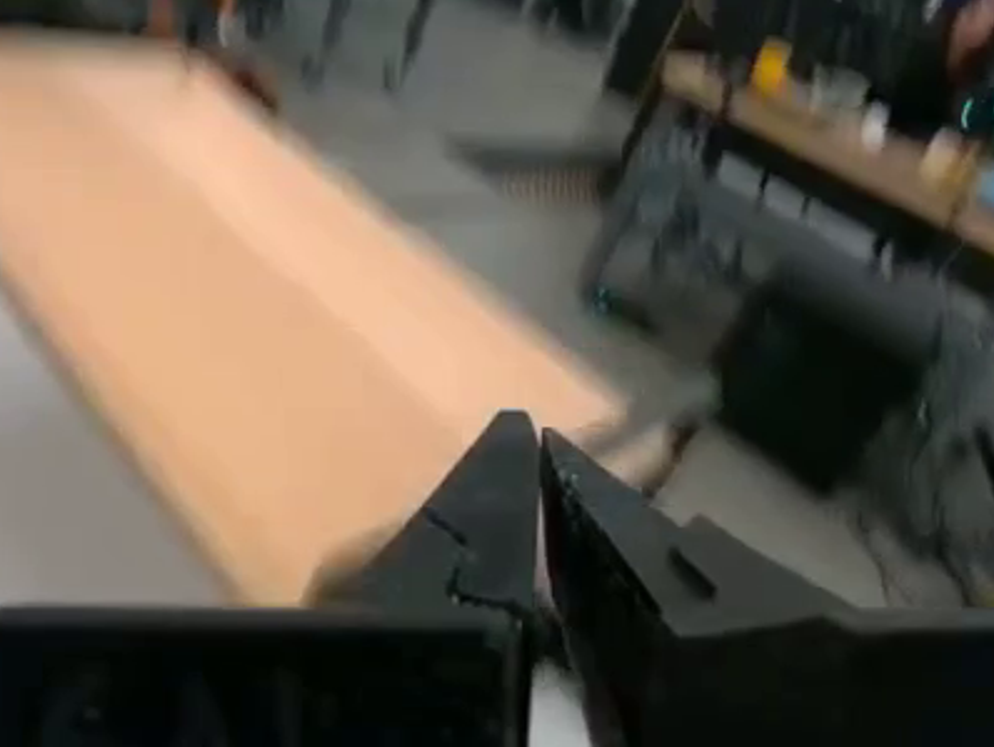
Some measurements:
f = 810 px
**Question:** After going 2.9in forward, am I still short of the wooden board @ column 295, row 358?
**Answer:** Yes

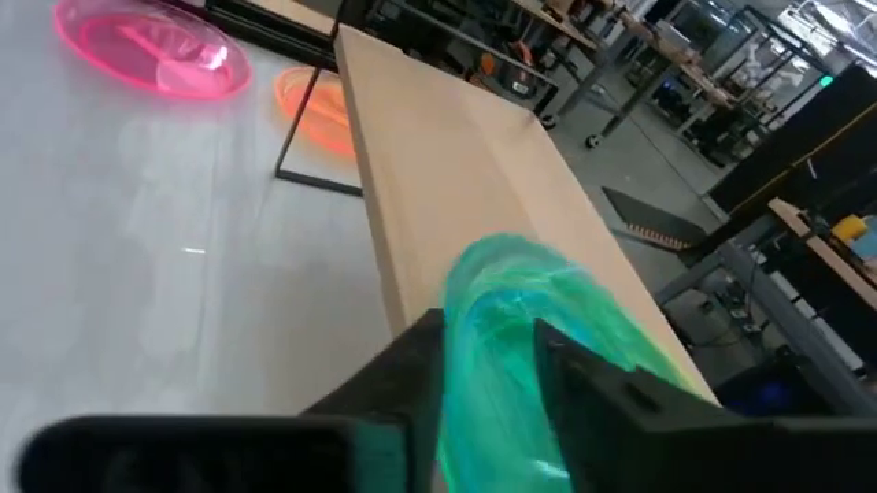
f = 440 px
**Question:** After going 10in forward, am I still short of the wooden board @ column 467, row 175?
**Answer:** No

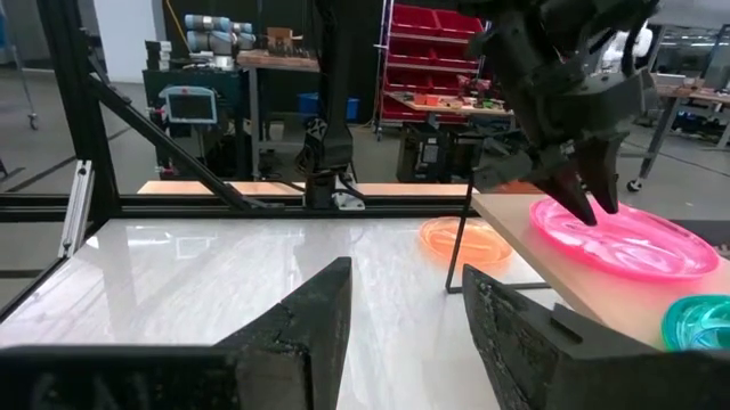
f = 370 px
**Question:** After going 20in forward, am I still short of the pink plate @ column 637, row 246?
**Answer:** No

